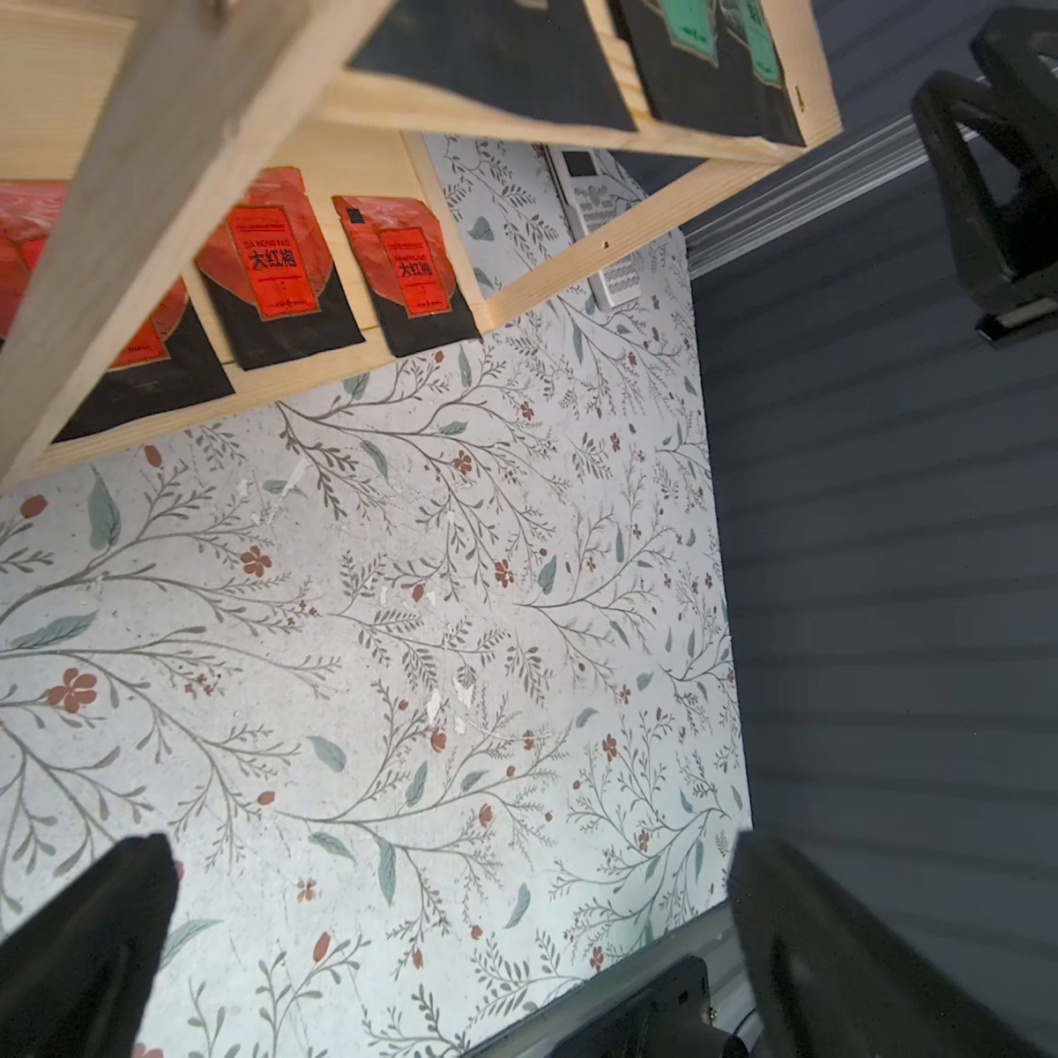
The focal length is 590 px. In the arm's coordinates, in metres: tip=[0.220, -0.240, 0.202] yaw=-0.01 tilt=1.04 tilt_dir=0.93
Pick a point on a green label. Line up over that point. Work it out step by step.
Green label: pixel (689, 38)
Spot straight below the gripper: (93, 784)
Error right in the picture ≈ 0.056 m
Error up in the picture ≈ 0.188 m
Picture right, in the arm's axes = (cos(yaw), sin(yaw)) = (cos(-0.01), sin(-0.01)) = (1.000, -0.010)
Picture up, in the arm's axes = (-sin(yaw), cos(yaw)) = (0.010, 1.000)
Move = error right × picture right + error up × picture up = 0.056 × (1.000, -0.010) + 0.188 × (0.010, 1.000) = (0.058, 0.187) m
Target = tip + move = (0.220, -0.240) + (0.058, 0.187) = (0.278, -0.053) m
Distance to move = √(0.058² + 0.187²) = 0.196 m
Lined up already (within 0.02 m)? 0.196 ≥ 0.02, so no
